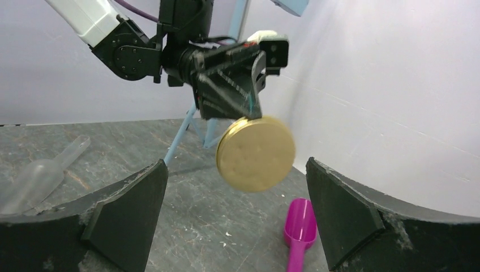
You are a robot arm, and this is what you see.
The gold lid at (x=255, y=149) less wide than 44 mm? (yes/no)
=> No.
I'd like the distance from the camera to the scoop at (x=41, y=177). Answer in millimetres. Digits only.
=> 423
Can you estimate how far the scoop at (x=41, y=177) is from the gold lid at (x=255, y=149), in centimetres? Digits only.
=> 40.9
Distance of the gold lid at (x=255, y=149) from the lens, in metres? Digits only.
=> 0.243
